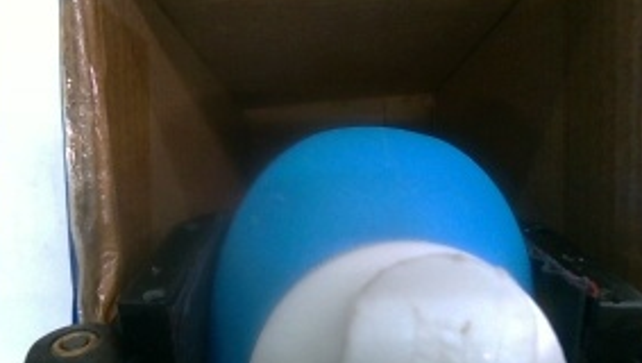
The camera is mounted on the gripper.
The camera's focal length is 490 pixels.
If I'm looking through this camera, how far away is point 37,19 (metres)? 0.258 metres.
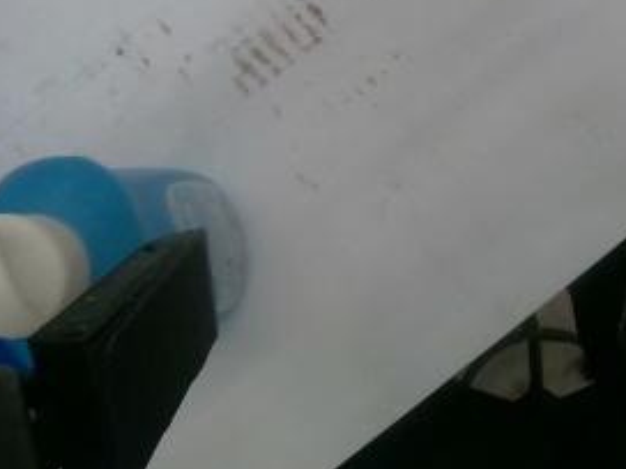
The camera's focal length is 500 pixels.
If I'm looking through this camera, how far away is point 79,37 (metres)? 0.324 metres.
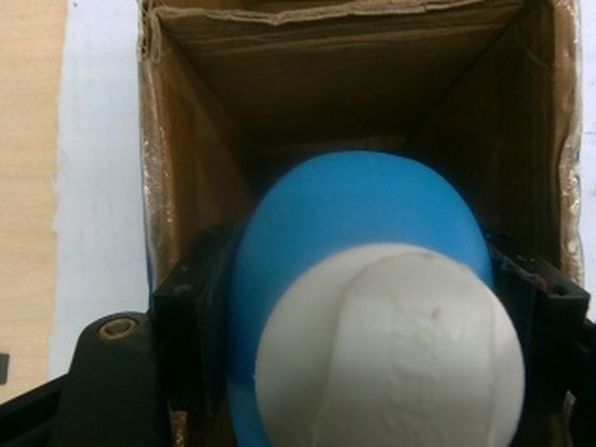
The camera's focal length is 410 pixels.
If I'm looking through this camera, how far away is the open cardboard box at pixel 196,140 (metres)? 0.122 metres.
